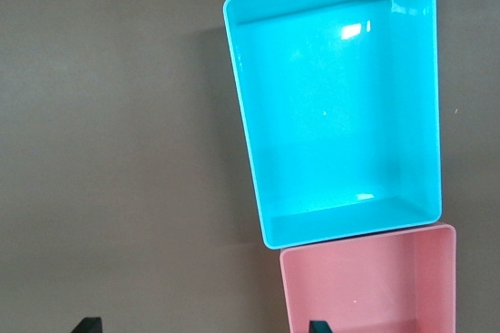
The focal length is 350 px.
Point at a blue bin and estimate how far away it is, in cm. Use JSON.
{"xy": [335, 57], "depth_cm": 51.0}
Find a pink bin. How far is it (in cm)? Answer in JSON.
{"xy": [381, 288], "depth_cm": 60.6}
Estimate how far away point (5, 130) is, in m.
0.551
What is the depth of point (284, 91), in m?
0.524
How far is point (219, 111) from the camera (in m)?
0.534
